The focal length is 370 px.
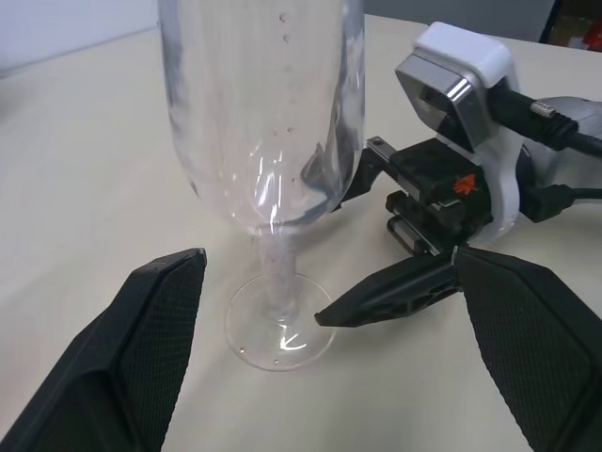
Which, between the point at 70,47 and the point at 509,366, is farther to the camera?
the point at 70,47

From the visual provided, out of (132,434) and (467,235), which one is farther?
(467,235)

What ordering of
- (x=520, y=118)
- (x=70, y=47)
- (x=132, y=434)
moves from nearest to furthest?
(x=132, y=434)
(x=520, y=118)
(x=70, y=47)

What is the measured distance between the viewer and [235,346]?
0.214 meters

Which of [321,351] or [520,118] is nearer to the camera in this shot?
[520,118]

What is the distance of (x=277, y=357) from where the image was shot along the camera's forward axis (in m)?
0.210

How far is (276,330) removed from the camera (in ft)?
0.729

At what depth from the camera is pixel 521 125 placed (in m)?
0.143

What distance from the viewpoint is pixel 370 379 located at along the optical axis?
7.85 inches

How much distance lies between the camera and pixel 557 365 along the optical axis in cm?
6.3

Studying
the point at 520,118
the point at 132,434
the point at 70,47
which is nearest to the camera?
the point at 132,434

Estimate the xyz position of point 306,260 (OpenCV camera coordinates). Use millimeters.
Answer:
(4, 23, 261)

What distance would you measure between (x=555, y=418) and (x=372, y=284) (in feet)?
0.331

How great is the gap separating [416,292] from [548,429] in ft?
0.326

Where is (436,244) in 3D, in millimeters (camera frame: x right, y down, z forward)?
(68, 8, 186)

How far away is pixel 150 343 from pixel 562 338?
72 mm

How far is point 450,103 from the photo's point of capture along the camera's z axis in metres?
0.147

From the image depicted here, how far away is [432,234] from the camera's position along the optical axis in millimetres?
190

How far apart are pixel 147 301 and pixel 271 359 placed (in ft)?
0.506

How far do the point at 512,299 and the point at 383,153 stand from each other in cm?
15.1

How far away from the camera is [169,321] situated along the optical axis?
7.6 cm

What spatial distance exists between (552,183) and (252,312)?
0.613ft

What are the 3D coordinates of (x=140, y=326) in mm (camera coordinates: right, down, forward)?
(-28, 17, 64)
